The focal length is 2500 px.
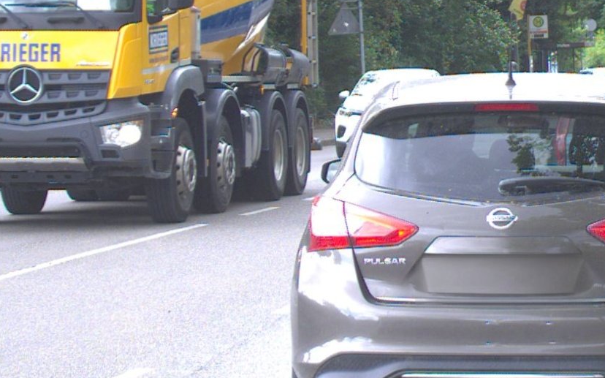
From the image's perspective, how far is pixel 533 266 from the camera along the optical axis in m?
9.44

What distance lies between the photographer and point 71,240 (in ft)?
73.6

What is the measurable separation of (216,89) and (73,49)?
164 centimetres

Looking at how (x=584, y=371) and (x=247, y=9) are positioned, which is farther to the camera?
(x=247, y=9)

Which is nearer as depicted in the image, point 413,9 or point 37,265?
point 37,265

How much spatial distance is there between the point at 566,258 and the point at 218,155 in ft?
53.4

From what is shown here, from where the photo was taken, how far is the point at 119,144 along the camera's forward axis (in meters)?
24.6

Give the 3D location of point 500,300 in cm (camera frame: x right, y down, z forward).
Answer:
(76, 42, 957)

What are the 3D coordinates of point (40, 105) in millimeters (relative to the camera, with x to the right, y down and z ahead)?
(-2566, -810, 24655)

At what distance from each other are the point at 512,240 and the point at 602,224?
35cm

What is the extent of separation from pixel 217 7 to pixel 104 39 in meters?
1.17

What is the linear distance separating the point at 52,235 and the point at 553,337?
14657 mm

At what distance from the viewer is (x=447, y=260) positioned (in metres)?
9.52

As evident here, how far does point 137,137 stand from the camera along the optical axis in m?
24.4

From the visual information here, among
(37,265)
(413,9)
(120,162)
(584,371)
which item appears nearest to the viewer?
(584,371)

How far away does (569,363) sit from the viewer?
9.33 m

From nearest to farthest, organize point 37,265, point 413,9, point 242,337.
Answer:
point 242,337, point 37,265, point 413,9

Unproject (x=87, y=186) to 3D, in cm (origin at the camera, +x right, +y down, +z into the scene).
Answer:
(-222, -3, 2598)

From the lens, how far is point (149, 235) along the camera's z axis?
23.4 m

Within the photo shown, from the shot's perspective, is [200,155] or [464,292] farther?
[200,155]

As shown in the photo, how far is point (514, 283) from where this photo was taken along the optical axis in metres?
9.55

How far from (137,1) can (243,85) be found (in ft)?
11.7

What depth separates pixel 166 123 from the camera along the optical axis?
24365 millimetres
